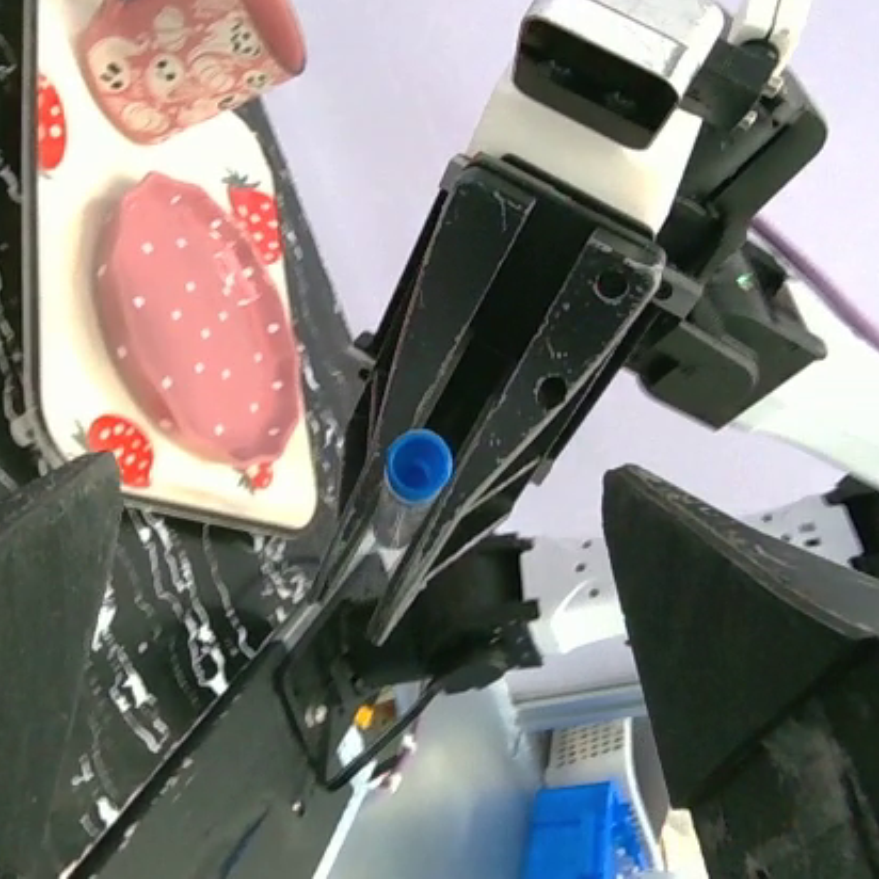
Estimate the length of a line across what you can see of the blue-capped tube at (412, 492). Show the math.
Physical span ≈ 1.2 cm
Edges: (384, 473), (430, 504)
Span in the image = √((430 − 384)² + (504 − 473)²) = 55 px
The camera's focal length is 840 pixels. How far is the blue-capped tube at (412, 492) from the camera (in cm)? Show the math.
Distance from the camera = focal length × physical span ÷ span in the image = 840 × 1.2 ÷ 55 = 18.3 cm
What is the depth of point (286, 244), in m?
0.732
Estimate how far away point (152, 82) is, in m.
0.510
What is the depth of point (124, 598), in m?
0.421
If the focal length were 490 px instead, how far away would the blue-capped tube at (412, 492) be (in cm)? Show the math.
Distance from the camera = focal length × physical span ÷ span in the image = 490 × 1.2 ÷ 55 = 10.7 cm
